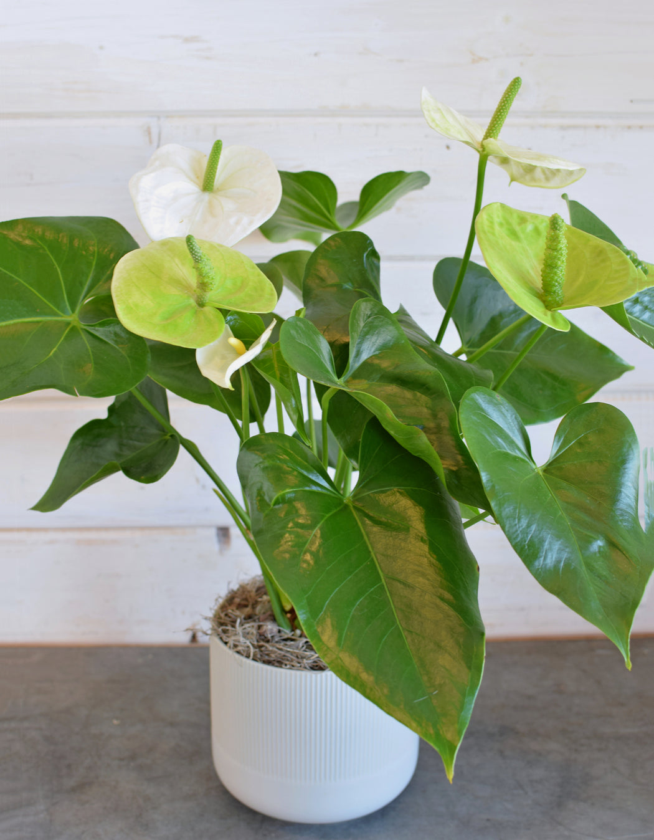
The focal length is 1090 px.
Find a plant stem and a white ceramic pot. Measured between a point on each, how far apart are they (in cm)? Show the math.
Plant stem: at (468, 250), depth ≈ 74.9 cm
White ceramic pot: at (302, 741), depth ≈ 76.4 cm
Difference in the image plane ≈ 36.0 cm
Depth difference = 76.4 - 74.9 = 1.5 cm
Distance = √(difference in the image plane² + depth difference²) = √(36.0² + 1.5²) = 36.0 cm
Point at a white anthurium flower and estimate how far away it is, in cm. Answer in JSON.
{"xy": [499, 149], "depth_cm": 69.1}
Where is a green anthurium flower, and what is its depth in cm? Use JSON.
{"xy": [187, 290], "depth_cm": 64.7}
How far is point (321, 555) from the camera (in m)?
0.61
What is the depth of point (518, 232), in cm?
67.4
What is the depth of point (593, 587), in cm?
59.0
